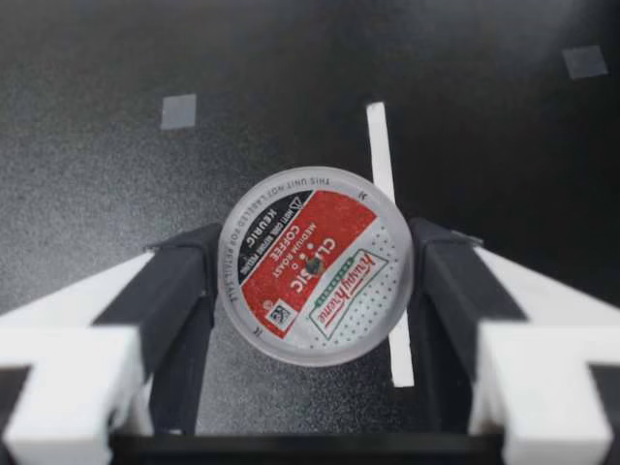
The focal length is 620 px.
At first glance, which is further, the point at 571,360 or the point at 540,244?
the point at 540,244

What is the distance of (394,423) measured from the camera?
0.255 metres

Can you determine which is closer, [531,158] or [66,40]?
[531,158]

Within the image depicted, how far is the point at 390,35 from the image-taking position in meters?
0.339

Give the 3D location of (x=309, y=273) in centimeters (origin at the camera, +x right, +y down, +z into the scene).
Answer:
(0.0, 0.6, 11.7)

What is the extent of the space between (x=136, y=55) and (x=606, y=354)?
0.342m

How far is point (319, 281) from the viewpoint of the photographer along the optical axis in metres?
0.116

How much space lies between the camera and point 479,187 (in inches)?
11.57

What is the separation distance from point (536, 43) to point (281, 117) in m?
0.140

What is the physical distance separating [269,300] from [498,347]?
0.058 meters

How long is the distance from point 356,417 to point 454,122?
0.153 m

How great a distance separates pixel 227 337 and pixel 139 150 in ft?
0.384

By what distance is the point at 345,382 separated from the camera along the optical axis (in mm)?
264

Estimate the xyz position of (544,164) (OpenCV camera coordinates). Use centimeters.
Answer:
(11.4, -3.7, 29.5)

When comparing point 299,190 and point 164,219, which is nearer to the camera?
point 299,190

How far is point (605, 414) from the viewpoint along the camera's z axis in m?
0.058

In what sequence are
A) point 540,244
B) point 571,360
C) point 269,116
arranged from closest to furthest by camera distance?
point 571,360
point 540,244
point 269,116

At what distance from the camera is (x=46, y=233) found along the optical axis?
1.036 ft

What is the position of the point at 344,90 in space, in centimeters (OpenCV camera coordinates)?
(2.0, -8.0, 32.7)

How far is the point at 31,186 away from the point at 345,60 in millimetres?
182

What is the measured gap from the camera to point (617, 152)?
292 mm

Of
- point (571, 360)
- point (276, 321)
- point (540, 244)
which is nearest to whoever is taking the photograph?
point (571, 360)

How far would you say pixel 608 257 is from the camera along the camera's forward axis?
27.2cm
